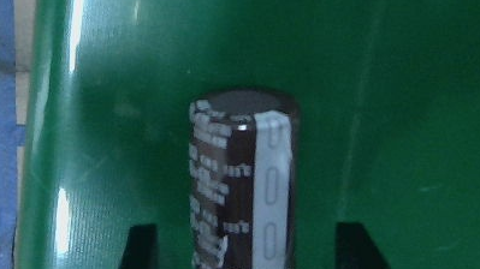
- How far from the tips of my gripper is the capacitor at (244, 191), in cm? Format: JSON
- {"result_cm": 1.9}
